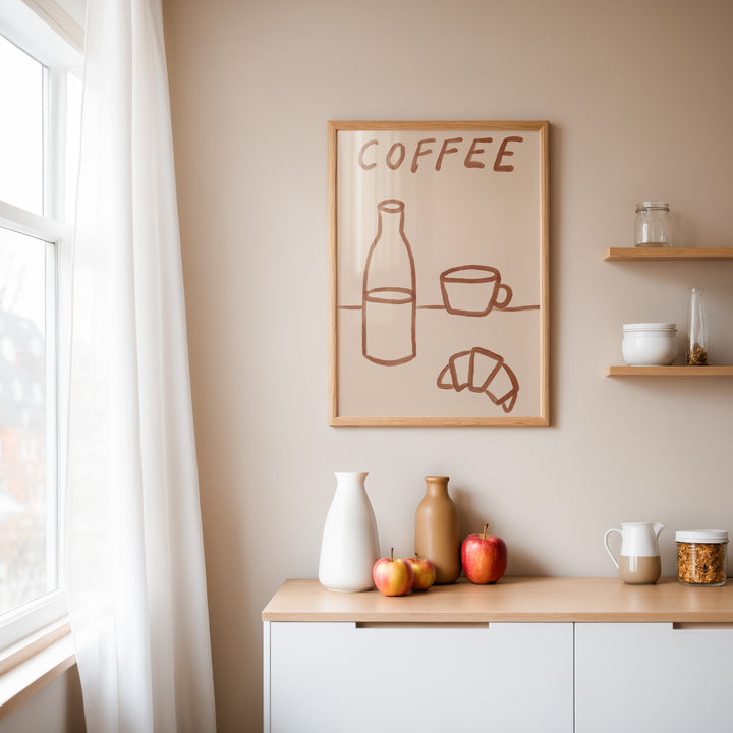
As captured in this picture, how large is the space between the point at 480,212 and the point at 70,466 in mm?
1288

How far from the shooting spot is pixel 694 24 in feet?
6.89

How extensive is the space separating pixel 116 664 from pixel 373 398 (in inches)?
37.1

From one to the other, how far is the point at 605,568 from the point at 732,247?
0.98 metres

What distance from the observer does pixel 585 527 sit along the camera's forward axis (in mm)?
2088

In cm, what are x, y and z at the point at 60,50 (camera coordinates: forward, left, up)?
(178, 75, 78)

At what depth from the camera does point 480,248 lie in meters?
2.09

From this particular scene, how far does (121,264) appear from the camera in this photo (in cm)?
162

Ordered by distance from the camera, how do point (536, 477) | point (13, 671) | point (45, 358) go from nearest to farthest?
point (13, 671)
point (45, 358)
point (536, 477)

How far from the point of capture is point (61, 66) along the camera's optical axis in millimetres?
1863

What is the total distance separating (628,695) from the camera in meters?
1.70

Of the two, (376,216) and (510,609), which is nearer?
(510,609)

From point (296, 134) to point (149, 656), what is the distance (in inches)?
56.9

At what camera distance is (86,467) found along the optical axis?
1.56m

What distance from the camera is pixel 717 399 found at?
2.09 meters

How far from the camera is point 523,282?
6.85 feet

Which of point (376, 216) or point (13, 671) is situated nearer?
point (13, 671)

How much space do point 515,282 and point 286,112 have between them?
2.73 ft

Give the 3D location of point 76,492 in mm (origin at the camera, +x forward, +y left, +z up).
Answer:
(1542, 617, -268)

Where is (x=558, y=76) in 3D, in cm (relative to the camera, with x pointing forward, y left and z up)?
(211, -56, 84)

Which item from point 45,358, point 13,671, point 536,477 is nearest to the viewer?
point 13,671

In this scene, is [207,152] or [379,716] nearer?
[379,716]

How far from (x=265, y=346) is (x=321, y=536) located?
22.6 inches
